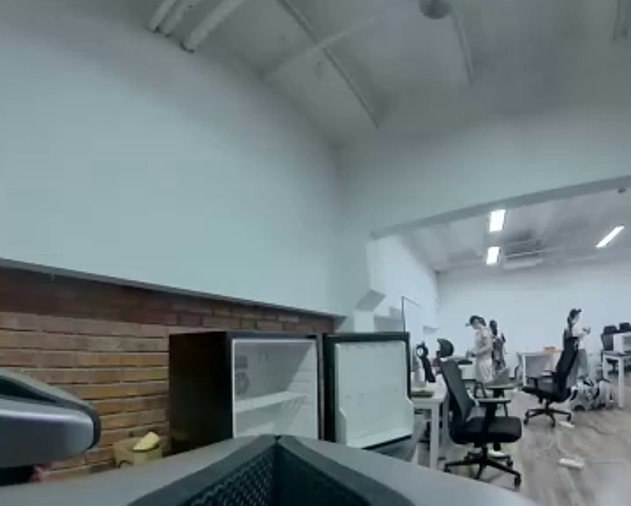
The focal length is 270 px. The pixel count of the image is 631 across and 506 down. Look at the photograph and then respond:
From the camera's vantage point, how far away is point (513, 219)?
13.287 ft

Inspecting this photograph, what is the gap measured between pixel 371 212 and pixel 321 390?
183.0cm

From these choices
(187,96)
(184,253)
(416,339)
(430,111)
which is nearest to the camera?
(184,253)

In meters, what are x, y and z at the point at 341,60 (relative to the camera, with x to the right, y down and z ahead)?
(0.233, -1.573, 2.009)

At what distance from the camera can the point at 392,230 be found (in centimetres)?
238.4

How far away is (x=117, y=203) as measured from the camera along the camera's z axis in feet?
2.727

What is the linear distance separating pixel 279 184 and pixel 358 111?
126.0 cm

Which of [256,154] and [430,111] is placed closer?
[256,154]

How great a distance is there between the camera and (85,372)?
66.7cm

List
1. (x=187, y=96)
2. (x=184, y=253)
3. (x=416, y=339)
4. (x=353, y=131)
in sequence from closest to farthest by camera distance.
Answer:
(x=184, y=253)
(x=187, y=96)
(x=353, y=131)
(x=416, y=339)

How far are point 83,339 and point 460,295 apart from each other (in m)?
5.986

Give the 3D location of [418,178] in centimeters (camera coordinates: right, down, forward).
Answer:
(88.6, -64.9, 226.1)

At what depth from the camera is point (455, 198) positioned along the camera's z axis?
206.3cm

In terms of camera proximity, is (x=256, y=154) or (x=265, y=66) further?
(x=265, y=66)

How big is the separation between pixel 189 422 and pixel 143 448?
0.250 meters

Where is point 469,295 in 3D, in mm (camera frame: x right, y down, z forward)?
(3212, 785, 5143)

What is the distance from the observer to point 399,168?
237.7 centimetres

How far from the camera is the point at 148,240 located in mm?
911

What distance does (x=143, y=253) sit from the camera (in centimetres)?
88.2

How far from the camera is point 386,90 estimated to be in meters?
2.396

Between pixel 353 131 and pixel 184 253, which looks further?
pixel 353 131

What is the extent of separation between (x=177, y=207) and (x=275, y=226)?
0.670m

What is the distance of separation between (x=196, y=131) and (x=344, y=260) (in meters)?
1.538
